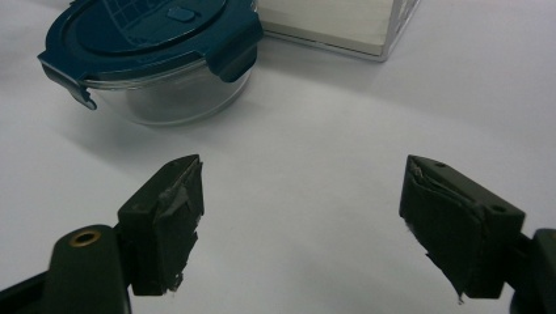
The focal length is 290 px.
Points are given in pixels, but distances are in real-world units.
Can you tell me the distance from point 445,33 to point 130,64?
0.850 ft

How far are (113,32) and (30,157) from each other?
0.127 meters

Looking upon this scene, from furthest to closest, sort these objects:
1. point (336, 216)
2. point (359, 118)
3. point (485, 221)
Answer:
point (359, 118) > point (336, 216) > point (485, 221)

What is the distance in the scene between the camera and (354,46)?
24.2cm

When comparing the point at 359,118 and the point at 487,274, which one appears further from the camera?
the point at 359,118

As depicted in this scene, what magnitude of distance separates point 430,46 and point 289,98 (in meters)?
0.135

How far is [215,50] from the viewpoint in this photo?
0.553ft

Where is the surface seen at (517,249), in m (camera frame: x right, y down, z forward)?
(0.056, 0.021, 0.065)

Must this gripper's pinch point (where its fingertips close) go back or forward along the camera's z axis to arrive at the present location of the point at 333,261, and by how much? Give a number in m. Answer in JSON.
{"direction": "forward", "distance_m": 0.041}

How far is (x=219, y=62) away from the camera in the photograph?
172 mm

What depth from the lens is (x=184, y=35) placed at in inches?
6.85

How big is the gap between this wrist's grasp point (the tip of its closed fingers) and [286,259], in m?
0.066

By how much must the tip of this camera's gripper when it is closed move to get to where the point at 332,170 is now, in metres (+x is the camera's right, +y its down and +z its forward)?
(0.027, 0.000, 0.074)

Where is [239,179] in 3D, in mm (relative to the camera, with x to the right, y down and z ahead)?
(-25, 15, 190)

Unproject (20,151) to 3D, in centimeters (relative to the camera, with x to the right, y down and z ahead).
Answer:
(-20.8, -0.5, 22.9)

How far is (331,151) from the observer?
195 mm

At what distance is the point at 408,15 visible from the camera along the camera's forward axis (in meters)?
0.263

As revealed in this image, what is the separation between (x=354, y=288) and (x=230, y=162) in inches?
4.34

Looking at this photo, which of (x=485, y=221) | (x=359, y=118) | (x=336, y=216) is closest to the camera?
(x=485, y=221)

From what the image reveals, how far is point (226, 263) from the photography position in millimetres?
159

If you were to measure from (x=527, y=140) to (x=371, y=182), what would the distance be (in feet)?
0.342

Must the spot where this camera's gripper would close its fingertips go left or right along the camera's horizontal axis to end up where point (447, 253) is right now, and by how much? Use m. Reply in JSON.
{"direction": "right", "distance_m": 0.037}

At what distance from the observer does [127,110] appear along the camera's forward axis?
0.798 feet

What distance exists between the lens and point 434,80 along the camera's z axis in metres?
0.221

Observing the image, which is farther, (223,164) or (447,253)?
(223,164)

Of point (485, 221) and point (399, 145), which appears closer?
point (485, 221)

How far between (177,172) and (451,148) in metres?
0.174
